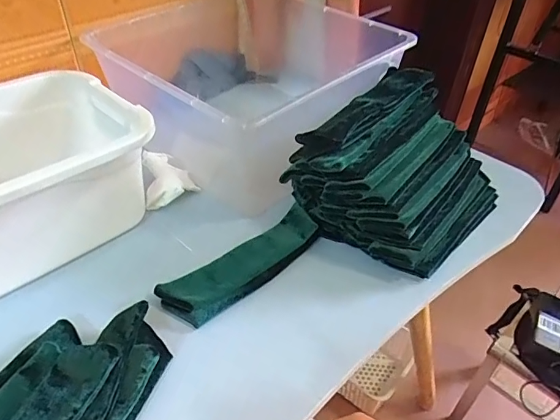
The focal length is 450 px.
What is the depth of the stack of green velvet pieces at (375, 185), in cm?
49.6
